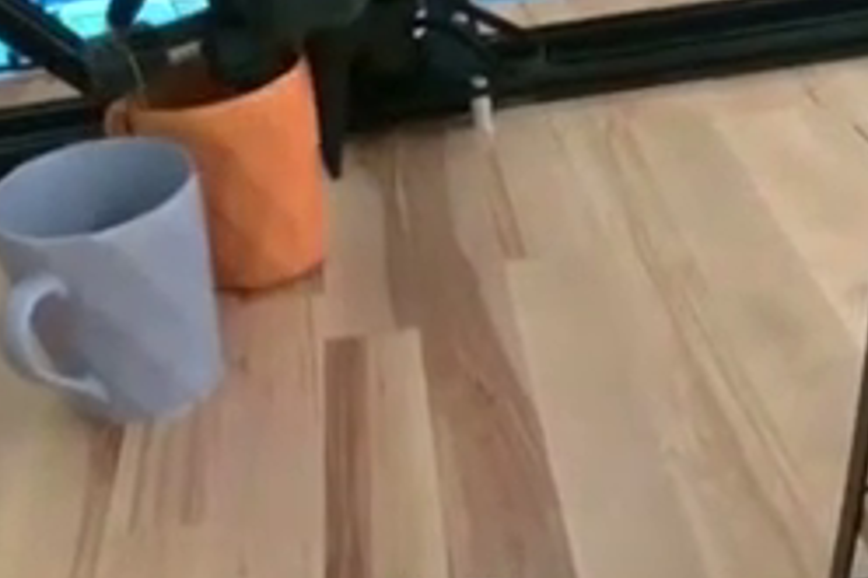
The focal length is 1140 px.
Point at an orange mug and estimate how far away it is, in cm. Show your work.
Pixel: (246, 134)
Endpoints: (204, 69), (235, 287)
Apparent span = √((235 - 204)² + (287 - 69)²) = 220 px
Physical span ≈ 10.4 cm
Distance = focal length × physical span / apparent span = 1140 × 10.4 / 220 = 53.9 cm
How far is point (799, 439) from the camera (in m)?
0.429
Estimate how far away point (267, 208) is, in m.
0.542
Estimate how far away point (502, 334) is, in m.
0.509
